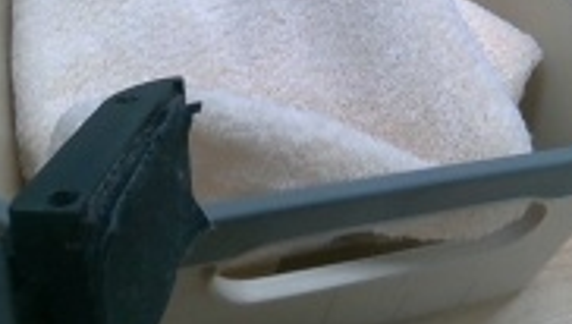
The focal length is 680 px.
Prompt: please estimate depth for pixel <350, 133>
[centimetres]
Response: 16.4 cm from the camera.

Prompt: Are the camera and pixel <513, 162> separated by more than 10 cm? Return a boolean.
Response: true

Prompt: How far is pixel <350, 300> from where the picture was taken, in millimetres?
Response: It's 191 mm away.

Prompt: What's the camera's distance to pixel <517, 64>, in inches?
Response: About 8.9 in.

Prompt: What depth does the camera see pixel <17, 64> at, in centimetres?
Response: I'd say 21.0 cm.

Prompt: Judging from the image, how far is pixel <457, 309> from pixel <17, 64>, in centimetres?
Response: It's about 16.1 cm.

